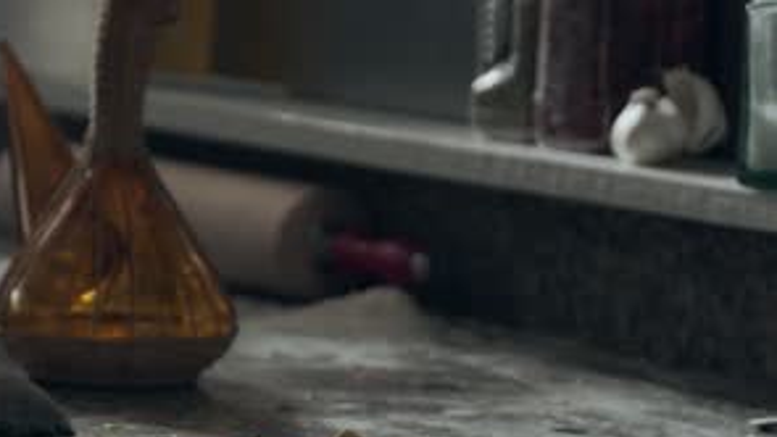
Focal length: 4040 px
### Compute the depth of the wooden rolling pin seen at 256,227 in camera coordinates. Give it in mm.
2984 millimeters.

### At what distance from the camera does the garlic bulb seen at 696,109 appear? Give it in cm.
267.3 centimeters.

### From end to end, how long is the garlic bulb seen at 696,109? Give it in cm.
5.6 centimeters.

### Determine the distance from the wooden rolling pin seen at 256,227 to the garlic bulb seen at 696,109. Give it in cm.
42.6 centimeters.

